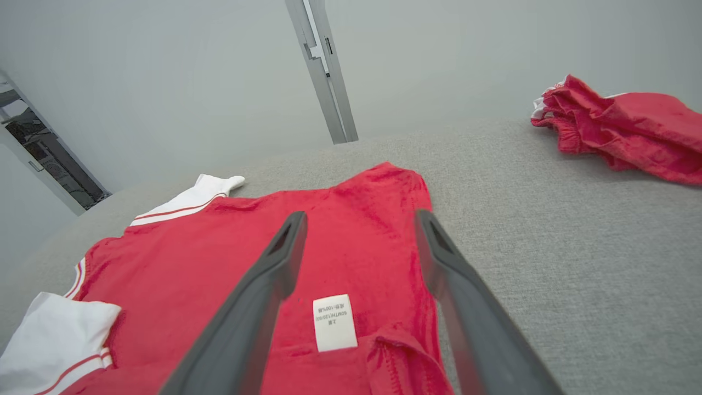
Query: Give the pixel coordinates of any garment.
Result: (219,258)
